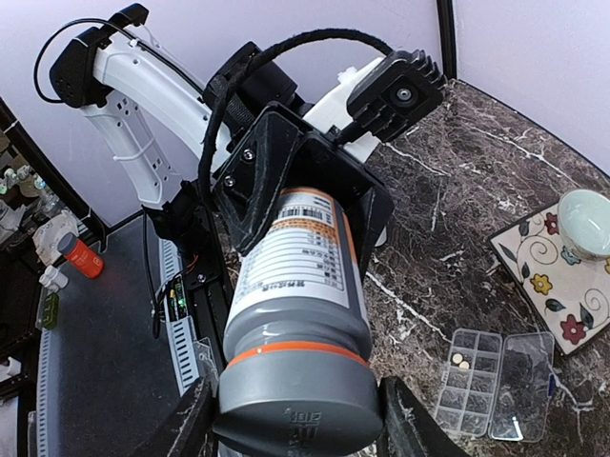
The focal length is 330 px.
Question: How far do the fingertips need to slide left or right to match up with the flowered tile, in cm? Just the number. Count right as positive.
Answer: 37.0

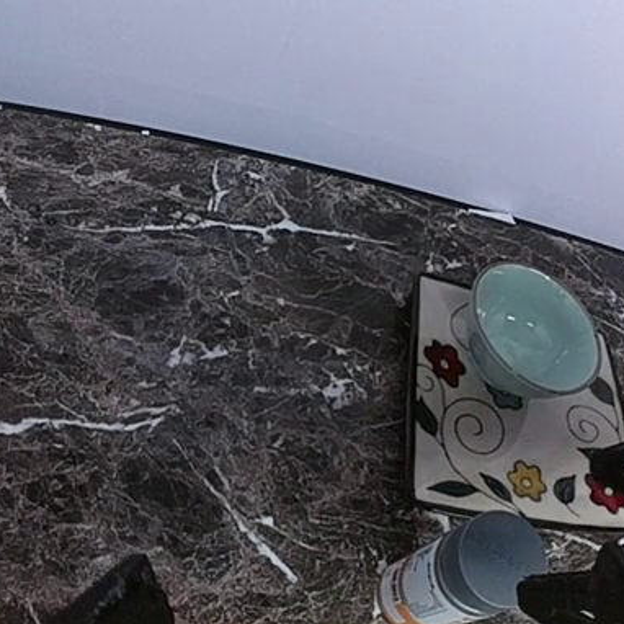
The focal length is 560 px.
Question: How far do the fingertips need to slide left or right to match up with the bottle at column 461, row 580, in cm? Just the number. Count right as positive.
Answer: 3.9

